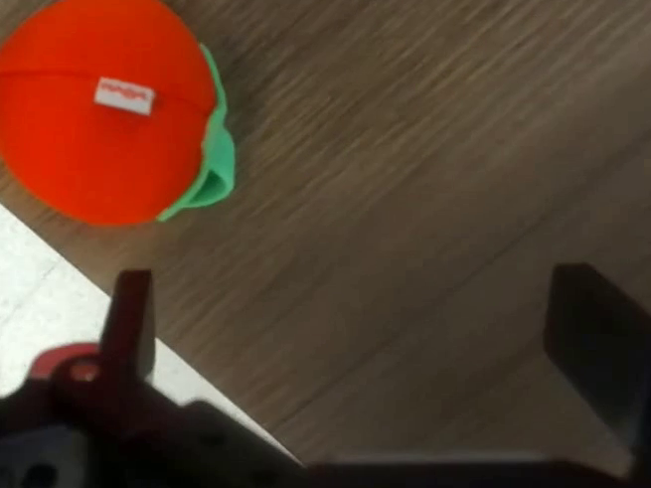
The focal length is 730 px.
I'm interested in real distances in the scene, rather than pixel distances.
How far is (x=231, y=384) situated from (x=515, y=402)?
0.089 metres

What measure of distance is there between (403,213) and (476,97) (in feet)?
0.120

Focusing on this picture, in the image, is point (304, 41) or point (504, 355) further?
point (504, 355)

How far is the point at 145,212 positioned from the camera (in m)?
0.158

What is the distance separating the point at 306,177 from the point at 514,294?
7.2 cm

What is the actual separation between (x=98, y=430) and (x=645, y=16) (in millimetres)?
169

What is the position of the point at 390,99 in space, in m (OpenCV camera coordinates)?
(0.017, -0.038, 0.195)

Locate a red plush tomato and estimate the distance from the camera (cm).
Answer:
(92,134), 14.1 cm

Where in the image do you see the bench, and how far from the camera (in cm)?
(439,106), 19.8 cm

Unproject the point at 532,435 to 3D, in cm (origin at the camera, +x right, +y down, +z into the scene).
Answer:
(6.4, 6.0, 24.4)

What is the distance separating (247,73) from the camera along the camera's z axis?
187mm

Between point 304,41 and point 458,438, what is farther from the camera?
point 458,438

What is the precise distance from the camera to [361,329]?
0.223 metres

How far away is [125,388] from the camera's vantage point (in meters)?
0.107

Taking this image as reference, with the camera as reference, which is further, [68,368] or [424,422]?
[424,422]

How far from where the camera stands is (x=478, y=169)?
0.207m

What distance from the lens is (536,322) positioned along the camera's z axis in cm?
22.8

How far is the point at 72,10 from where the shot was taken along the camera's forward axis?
14.5 cm

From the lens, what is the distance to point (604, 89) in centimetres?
20.2
